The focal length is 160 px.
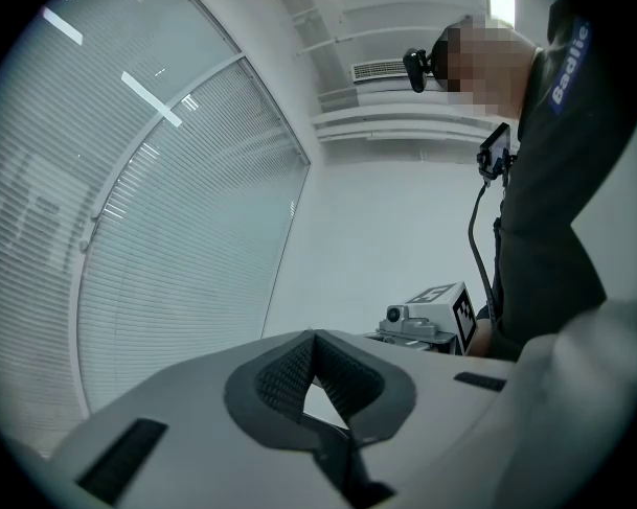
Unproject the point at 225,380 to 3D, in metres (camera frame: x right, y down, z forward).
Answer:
(-0.037, 0.051, 0.047)

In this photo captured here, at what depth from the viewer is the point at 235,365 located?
0.06 meters

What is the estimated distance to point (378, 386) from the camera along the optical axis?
52 mm

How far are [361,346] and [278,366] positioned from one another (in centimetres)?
4.5

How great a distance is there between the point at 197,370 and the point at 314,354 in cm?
7.0

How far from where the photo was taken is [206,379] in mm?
45

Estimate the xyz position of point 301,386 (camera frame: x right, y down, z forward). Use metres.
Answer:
(-0.010, 0.083, 0.082)

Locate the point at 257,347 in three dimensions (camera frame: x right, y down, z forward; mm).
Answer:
(-33, 52, 77)

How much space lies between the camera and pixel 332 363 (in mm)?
83

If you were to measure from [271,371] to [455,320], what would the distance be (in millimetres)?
225

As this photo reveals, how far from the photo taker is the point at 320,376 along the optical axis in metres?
0.09

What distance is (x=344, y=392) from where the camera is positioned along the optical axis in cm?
7.1

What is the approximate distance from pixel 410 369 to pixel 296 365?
6.1 centimetres

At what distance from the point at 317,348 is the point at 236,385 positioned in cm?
6.0

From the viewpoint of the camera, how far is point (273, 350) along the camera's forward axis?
7.5 centimetres

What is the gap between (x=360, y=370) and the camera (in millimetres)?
64

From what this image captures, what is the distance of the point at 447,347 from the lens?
15.6 centimetres

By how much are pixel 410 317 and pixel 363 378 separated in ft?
0.66
